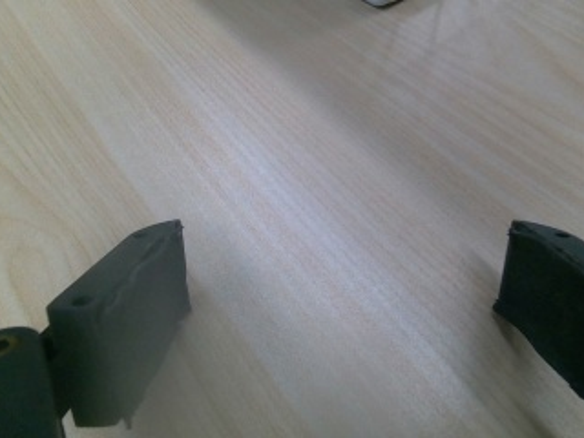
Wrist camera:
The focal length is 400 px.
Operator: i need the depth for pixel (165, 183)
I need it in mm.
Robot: 121 mm
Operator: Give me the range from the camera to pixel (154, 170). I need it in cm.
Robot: 12.4 cm
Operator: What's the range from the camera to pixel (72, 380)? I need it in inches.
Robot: 2.4 in
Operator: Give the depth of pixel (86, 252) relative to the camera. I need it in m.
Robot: 0.111 m
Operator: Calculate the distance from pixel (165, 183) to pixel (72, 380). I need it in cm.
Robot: 7.0 cm
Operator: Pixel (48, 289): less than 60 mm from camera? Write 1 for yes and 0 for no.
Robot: 0
